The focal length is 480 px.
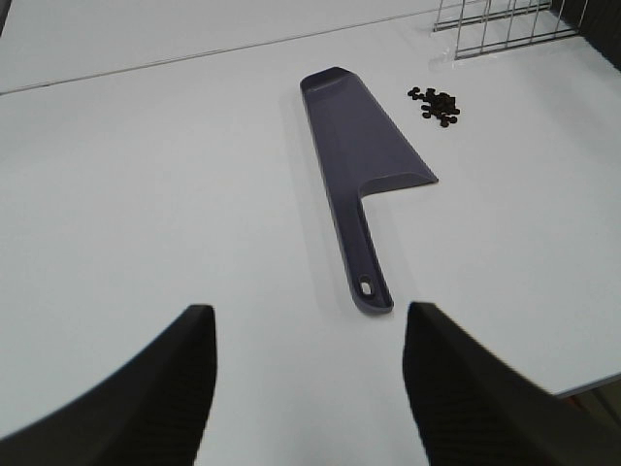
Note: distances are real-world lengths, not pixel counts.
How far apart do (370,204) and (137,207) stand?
244mm

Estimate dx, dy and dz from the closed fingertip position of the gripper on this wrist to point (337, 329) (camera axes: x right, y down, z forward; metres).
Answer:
(0.024, 0.066, 0.279)

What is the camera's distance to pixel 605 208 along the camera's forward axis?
46.9 centimetres

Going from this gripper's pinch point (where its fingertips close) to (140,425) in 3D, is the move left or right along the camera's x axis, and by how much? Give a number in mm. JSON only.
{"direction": "left", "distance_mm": 24}

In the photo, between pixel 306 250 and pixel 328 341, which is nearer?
pixel 328 341

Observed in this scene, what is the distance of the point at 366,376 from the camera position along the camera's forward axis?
37.2cm

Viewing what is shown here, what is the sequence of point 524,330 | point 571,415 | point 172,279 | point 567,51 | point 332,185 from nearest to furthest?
point 571,415, point 524,330, point 172,279, point 332,185, point 567,51

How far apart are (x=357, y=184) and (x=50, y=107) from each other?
0.42 metres

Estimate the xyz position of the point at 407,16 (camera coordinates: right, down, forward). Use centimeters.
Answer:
(15.1, -30.0, 74.0)

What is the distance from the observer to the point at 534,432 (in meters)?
0.07

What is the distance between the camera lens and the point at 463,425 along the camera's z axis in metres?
0.08

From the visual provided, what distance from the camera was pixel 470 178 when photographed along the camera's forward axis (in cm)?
50.5

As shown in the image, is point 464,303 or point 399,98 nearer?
point 464,303

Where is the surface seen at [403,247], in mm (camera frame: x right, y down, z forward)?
(89, 33, 452)

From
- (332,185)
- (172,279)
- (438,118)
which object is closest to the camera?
(172,279)

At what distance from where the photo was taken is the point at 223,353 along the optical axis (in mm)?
391

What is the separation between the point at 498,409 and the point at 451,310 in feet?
1.14

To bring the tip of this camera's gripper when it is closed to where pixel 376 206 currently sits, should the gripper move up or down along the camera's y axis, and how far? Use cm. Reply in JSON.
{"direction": "up", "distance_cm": 3.7}

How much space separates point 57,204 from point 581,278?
1.697 ft

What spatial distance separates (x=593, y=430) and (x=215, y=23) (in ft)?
2.58

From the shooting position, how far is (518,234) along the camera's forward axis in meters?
0.45

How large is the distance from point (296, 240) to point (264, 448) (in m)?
0.19

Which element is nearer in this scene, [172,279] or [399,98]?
[172,279]

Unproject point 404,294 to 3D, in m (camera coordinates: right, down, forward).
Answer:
(0.083, 0.072, 0.417)

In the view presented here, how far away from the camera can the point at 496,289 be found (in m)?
0.42

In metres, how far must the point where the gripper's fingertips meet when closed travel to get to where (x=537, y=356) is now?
0.32

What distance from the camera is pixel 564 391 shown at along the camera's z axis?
0.36 meters
